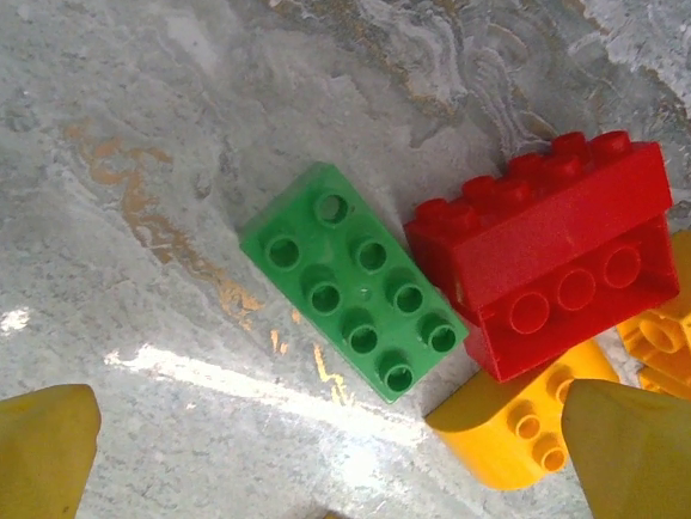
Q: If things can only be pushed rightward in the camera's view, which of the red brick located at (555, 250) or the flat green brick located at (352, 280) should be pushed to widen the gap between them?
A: the red brick
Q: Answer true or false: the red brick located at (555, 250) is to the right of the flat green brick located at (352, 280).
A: true
